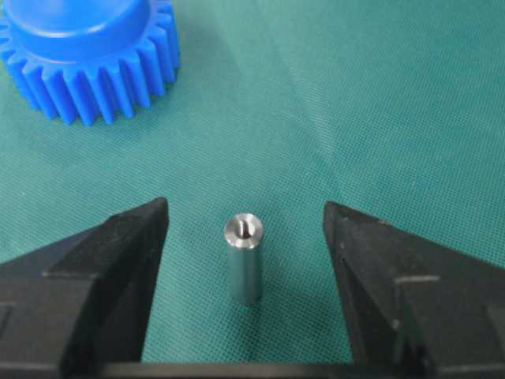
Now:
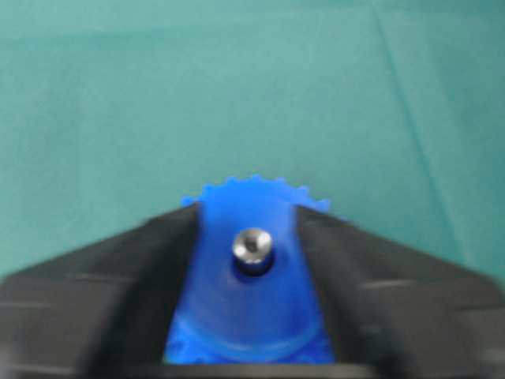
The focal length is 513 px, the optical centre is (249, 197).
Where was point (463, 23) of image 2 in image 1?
out of view
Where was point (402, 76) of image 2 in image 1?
out of view
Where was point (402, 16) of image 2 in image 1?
out of view
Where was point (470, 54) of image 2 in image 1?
out of view
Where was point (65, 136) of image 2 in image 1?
out of view
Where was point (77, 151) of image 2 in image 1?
out of view
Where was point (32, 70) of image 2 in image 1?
out of view
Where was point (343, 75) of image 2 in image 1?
out of view
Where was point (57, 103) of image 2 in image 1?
out of view
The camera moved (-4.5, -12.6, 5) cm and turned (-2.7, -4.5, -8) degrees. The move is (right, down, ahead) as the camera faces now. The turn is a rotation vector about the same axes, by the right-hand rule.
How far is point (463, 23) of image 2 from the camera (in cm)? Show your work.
In image 1: out of view, so can't triangulate
Estimated depth: about 27.4 cm
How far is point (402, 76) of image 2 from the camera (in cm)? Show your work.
In image 1: out of view, so can't triangulate
Estimated depth: about 25.8 cm
